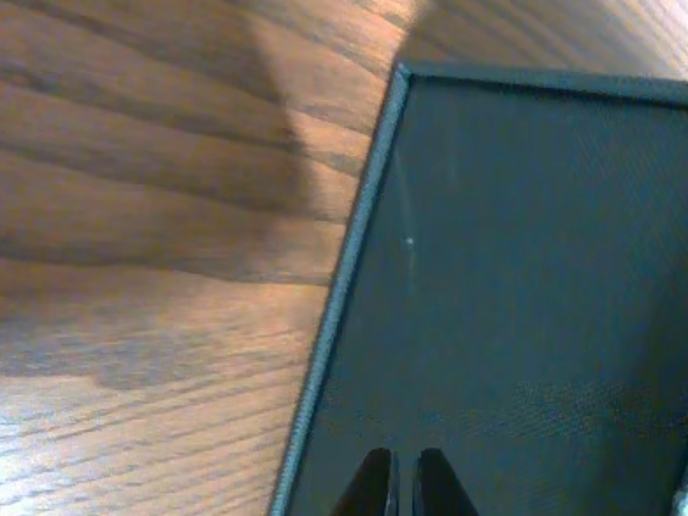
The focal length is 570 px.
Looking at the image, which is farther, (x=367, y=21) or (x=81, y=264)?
(x=367, y=21)

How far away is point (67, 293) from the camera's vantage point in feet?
0.314

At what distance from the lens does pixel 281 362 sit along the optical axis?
13.2 cm

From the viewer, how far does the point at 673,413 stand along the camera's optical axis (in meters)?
0.078

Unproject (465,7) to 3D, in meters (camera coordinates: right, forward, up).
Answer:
(0.030, 0.140, 0.062)

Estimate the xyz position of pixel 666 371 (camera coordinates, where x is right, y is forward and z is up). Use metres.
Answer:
(0.047, 0.079, -0.017)

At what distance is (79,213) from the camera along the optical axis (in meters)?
0.093

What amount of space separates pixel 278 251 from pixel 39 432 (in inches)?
2.09

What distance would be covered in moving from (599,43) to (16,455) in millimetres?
200

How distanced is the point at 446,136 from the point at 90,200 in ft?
0.217

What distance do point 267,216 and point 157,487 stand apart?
59 millimetres

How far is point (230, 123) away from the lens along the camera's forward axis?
0.348 ft

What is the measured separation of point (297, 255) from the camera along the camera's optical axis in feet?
0.413

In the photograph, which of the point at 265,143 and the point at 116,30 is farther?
the point at 265,143

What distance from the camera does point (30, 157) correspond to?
87mm

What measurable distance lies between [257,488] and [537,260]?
0.291ft

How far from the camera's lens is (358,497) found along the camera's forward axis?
73mm

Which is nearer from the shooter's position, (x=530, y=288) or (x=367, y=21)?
(x=530, y=288)

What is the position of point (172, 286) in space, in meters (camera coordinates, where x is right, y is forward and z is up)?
(-0.031, 0.108, -0.005)

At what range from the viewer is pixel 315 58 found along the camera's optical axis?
0.374 ft

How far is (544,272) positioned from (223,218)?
0.196 feet
